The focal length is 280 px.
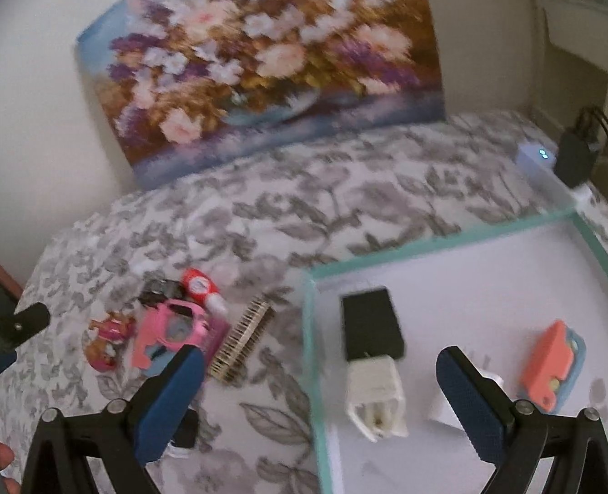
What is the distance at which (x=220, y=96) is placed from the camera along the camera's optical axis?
0.391 meters

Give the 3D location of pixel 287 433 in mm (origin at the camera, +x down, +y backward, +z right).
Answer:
(137, -173, -14)

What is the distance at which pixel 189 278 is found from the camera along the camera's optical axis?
278mm

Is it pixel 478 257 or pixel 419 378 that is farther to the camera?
pixel 478 257

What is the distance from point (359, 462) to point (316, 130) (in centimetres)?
43.5

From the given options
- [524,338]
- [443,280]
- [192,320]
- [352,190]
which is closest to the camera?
[524,338]

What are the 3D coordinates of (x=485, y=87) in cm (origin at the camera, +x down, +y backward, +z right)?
(-31.7, -38.8, 34.2)

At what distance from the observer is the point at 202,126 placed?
425mm

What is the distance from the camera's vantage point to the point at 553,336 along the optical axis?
134mm

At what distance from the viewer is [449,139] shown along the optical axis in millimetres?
350

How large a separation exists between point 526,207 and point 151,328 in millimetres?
427

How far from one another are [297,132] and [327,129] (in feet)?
0.159

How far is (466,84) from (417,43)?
155 mm

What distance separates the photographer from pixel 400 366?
18.1cm

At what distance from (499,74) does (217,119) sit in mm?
532

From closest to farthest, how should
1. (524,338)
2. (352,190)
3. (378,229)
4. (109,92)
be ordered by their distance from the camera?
(524,338) → (378,229) → (352,190) → (109,92)

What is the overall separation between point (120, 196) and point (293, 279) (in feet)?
1.917

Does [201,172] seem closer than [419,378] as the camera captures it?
No

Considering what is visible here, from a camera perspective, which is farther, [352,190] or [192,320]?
[352,190]

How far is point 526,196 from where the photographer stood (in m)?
0.248

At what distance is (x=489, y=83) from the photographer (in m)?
0.382

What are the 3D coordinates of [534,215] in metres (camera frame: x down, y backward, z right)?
(-0.040, -0.230, 0.253)

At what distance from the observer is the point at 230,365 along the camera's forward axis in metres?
0.206
